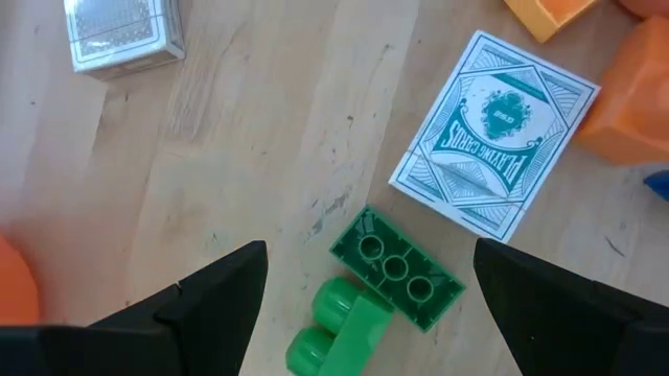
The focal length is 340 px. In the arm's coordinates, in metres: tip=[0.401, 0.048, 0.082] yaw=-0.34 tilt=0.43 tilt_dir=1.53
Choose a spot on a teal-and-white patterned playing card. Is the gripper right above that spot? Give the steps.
Teal-and-white patterned playing card: pixel (497, 134)
Spot straight below the gripper: (374, 236)
Offset right in the image ≈ 0.061 m
Offset up in the image ≈ 0.051 m
Image right, in the arm's axes = (cos(yaw), sin(yaw)) = (cos(-0.34), sin(-0.34)) = (0.943, -0.333)
Image up, in the arm's axes = (-sin(yaw), cos(yaw)) = (0.333, 0.943)
Move = offset right × image right + offset up × image up = 0.061 × (0.943, -0.333) + 0.051 × (0.333, 0.943) = (0.075, 0.028) m
Goal = tip + move = (0.401, 0.048) + (0.075, 0.028) = (0.476, 0.076) m
Distance to move = √(0.075² + 0.028²) = 0.080 m
Lined up (within 0.02 m)? 0.080 ≥ 0.02, so no
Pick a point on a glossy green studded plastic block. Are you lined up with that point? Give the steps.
Glossy green studded plastic block: pixel (396, 267)
Spot straight below the gripper: (374, 236)
Offset right in the image ≈ 0.011 m
Offset up in the image ≈ -0.016 m
Image right, in the arm's axes = (cos(yaw), sin(yaw)) = (cos(-0.34), sin(-0.34)) = (0.943, -0.333)
Image up, in the arm's axes = (-sin(yaw), cos(yaw)) = (0.333, 0.943)
Move = offset right × image right + offset up × image up = 0.011 × (0.943, -0.333) + (-0.016) × (0.333, 0.943) = (0.005, -0.019) m
Goal = tip + move = (0.401, 0.048) + (0.005, -0.019) = (0.406, 0.029) m
Distance to move = √(0.005² + (-0.019)²) = 0.01965 m
Lined up (within 0.02 m)? 0.01965 < 0.02, so yes
